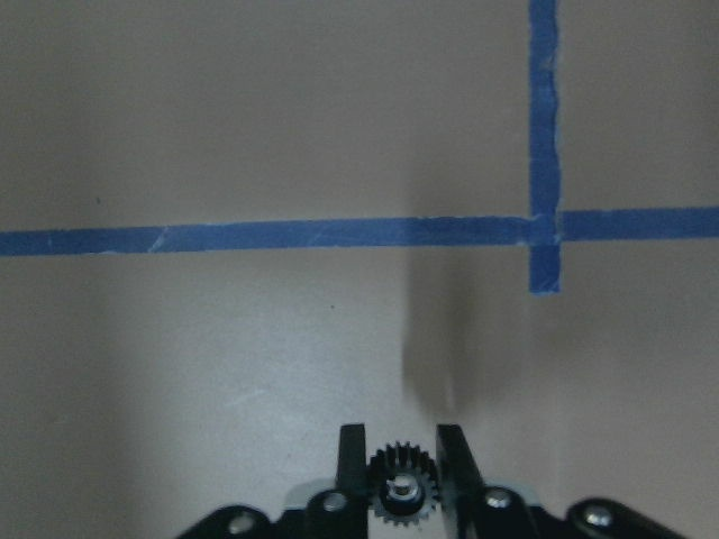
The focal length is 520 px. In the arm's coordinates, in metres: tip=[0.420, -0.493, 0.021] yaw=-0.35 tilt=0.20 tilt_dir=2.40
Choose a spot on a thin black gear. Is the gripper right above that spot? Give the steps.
Thin black gear: at (393, 460)
Where the gripper would land: (400, 457)
Error right in the picture ≈ -0.001 m
Error up in the picture ≈ 0.002 m
Picture right, in the arm's axes = (cos(yaw), sin(yaw)) = (cos(-0.35), sin(-0.35)) = (0.939, -0.343)
Picture up, in the arm's axes = (-sin(yaw), cos(yaw)) = (0.343, 0.939)
Move = error right × picture right + error up × picture up = -0.001 × (0.939, -0.343) + 0.002 × (0.343, 0.939) = (0.000, 0.002) m
Target = tip + move = (0.420, -0.493) + (0.000, 0.002) = (0.420, -0.491) m
Length of the move = √(0.000² + 0.002²) = 0.002 m
Lined up (within 0.02 m)? 0.002 < 0.02, so yes
